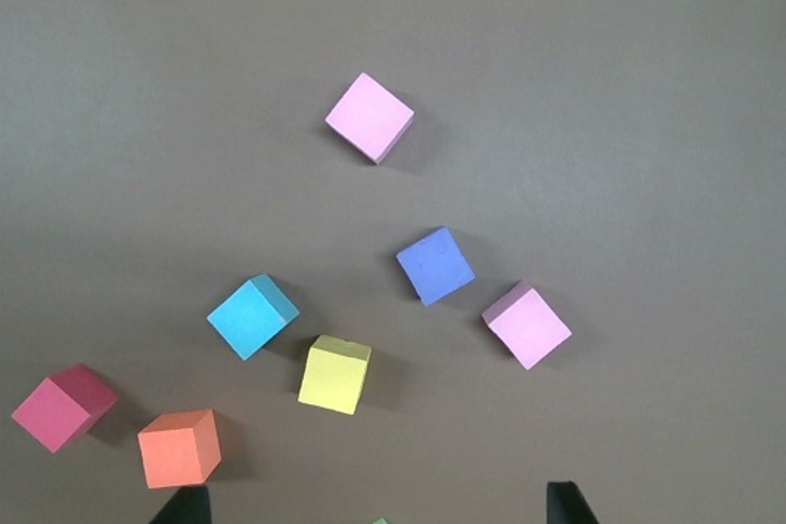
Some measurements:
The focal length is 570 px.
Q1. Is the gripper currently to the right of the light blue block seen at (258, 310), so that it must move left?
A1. yes

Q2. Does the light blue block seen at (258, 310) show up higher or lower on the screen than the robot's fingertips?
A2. higher

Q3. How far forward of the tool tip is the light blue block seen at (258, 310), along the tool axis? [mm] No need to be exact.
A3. 408 millimetres

